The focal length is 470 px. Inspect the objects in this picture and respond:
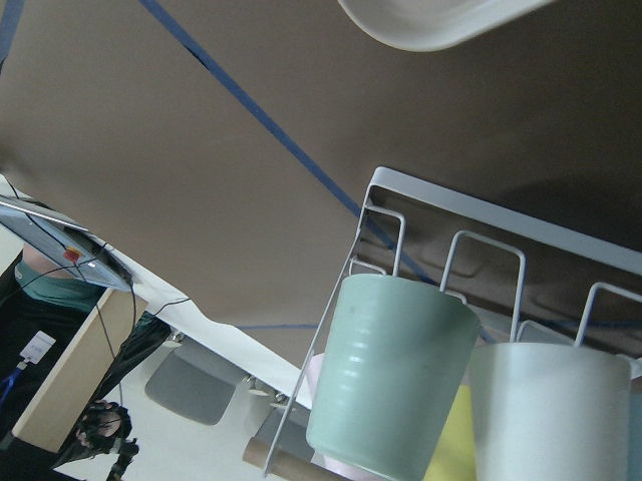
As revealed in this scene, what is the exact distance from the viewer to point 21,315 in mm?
1362

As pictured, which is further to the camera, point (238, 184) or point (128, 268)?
point (128, 268)

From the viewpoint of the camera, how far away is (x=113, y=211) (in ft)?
1.661

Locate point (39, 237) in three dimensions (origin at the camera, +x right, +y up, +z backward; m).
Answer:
(-0.597, 0.011, -0.987)

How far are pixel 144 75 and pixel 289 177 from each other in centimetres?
11.3

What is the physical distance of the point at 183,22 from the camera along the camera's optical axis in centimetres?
25.0

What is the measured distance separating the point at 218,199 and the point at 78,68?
13.8 centimetres

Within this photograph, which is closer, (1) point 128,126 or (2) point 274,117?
(2) point 274,117

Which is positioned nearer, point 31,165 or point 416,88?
point 416,88

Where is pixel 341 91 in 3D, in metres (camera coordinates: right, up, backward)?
(0.011, 0.080, -0.247)

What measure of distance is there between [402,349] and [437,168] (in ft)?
0.372

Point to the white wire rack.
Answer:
(482, 209)

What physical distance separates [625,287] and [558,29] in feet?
0.582

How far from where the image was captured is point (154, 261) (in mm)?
588

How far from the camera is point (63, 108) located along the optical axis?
37.0 cm

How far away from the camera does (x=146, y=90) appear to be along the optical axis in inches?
12.20

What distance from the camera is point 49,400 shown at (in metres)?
1.061

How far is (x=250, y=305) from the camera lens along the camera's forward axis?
584 millimetres
